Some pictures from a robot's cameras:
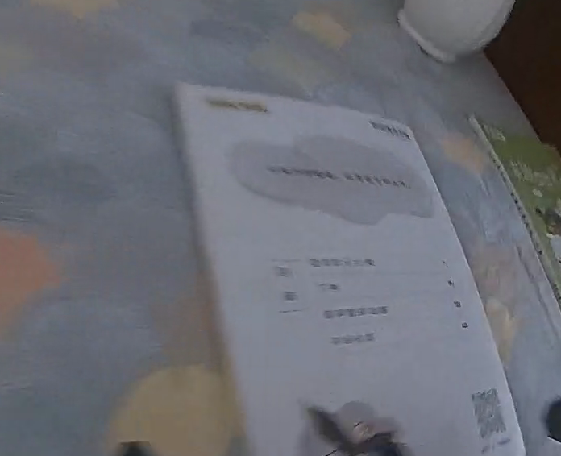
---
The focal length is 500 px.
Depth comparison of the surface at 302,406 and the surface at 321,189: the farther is the surface at 321,189.
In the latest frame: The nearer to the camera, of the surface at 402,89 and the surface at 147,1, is the surface at 147,1.
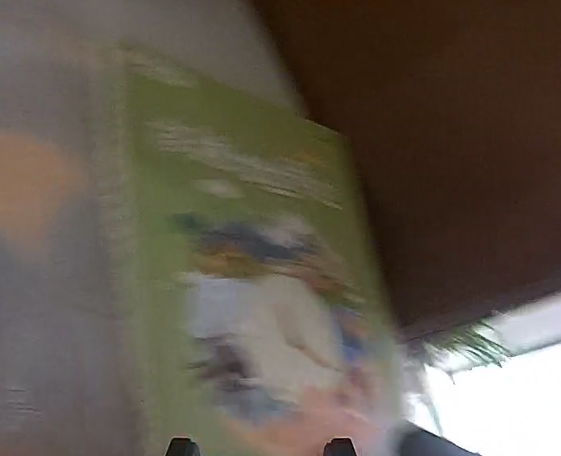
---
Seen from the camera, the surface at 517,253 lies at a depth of 10.1 in.
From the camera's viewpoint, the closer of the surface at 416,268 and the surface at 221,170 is the surface at 221,170.
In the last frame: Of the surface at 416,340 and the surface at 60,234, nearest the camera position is the surface at 60,234.
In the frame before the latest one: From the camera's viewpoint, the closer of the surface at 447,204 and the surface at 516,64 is the surface at 447,204.
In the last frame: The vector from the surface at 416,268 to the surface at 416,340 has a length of 1.7 in.
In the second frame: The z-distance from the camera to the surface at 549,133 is 9.3 in.
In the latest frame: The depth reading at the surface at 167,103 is 8.4 in.
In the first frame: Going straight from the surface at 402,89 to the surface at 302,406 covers 10.6 in.
